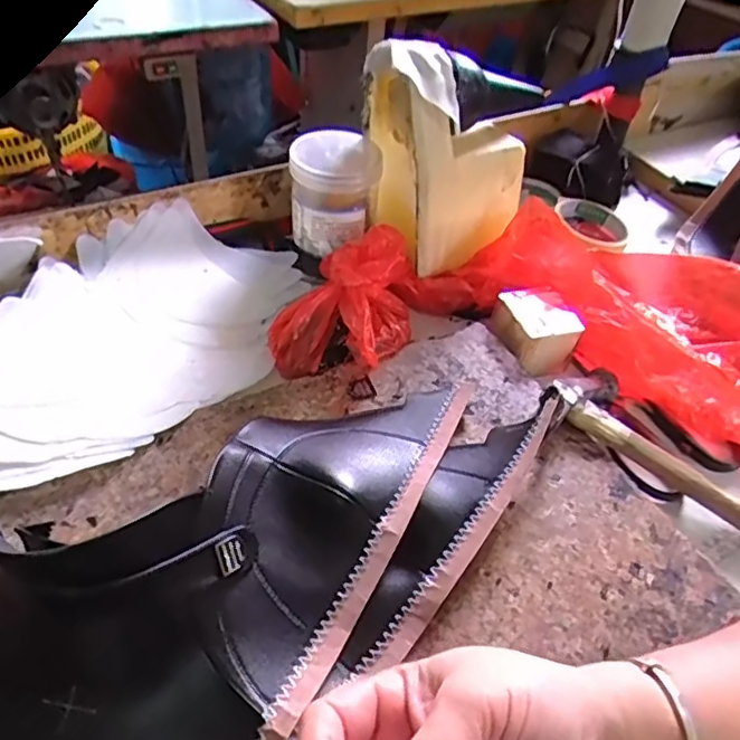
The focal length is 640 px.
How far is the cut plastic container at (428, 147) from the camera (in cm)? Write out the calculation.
Edge pixels: (431, 42), (431, 276)
Real span: about 21.8 cm
Apparent span = 276 - 42 = 234 px
Distance = focal length * real span / apparent span = 640 * 21.8 / 234 = 59.6 cm
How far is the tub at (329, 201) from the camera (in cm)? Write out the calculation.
Edge pixels: (323, 129), (323, 258)
Real span: about 12.4 cm
Apparent span = 258 - 129 = 129 px
Distance = focal length * real span / apparent span = 640 * 12.4 / 129 = 61.5 cm
